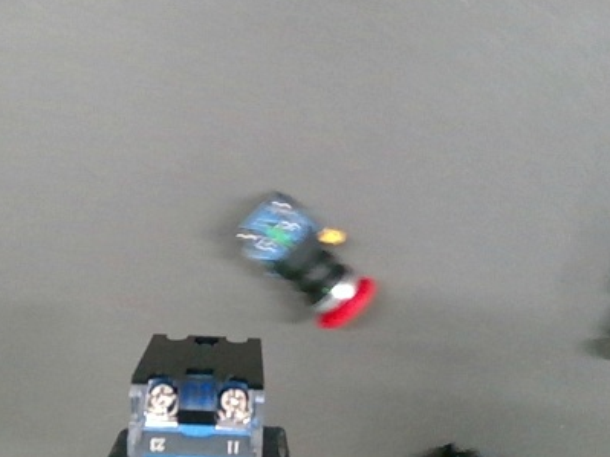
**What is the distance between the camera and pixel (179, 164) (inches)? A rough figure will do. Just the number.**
13

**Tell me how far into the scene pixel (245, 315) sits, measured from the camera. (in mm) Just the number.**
347

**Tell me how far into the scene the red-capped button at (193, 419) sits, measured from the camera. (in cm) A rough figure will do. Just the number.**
12

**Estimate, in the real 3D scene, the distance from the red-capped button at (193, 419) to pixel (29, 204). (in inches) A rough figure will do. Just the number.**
10

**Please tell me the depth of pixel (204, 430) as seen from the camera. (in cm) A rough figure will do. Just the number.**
12

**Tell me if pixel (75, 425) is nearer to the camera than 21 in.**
Yes.

